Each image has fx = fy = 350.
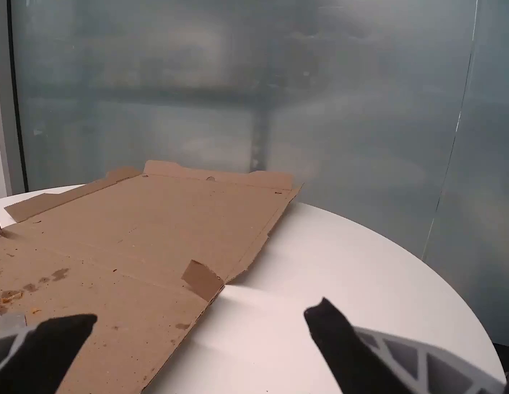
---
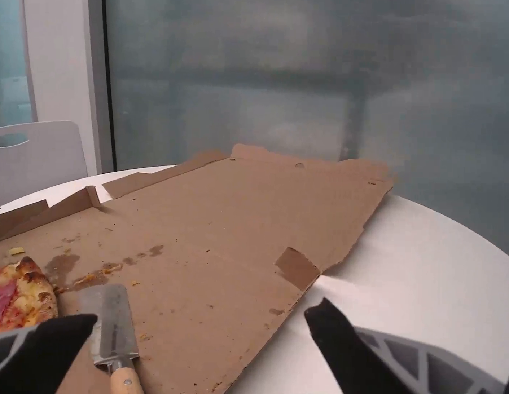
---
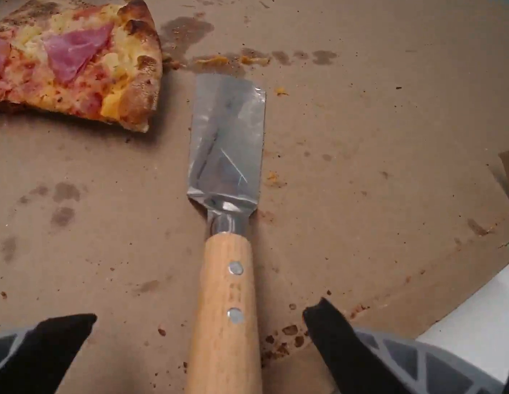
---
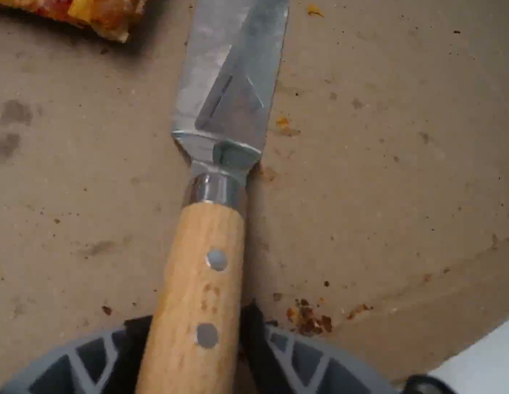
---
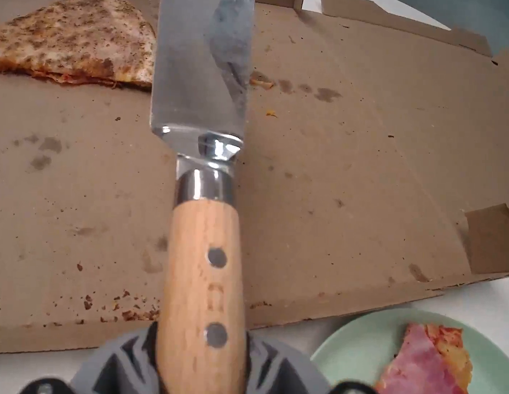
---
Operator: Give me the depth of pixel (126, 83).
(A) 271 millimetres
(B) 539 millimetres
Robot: (A)
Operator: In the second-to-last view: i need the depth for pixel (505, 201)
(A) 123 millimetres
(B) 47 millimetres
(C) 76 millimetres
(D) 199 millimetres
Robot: (D)
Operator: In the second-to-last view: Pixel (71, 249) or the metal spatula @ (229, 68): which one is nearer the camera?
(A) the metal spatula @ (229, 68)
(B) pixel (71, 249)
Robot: (B)
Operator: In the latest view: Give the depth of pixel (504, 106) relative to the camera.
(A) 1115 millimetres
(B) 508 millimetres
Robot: (B)
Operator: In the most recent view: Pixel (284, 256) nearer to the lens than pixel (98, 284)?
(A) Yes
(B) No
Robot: (B)
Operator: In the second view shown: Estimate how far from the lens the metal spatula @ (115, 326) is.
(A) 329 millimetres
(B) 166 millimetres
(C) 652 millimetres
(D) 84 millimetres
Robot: (A)
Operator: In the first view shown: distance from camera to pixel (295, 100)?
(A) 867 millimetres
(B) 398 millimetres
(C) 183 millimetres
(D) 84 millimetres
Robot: (A)
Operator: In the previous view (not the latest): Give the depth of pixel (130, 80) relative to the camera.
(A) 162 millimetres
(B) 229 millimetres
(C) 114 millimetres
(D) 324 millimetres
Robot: (A)
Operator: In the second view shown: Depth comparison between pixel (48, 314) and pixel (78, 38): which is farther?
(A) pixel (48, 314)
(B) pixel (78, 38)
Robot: (B)
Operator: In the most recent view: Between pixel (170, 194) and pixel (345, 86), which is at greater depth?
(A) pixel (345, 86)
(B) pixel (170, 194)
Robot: (A)
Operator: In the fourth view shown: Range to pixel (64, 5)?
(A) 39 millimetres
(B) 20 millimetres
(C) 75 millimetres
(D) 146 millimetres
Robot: (D)
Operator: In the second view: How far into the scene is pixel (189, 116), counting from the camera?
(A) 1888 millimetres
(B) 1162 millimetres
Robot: (B)
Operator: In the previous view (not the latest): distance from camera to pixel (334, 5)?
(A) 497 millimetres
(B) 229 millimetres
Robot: (B)
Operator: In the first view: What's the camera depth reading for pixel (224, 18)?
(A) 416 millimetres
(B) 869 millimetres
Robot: (B)
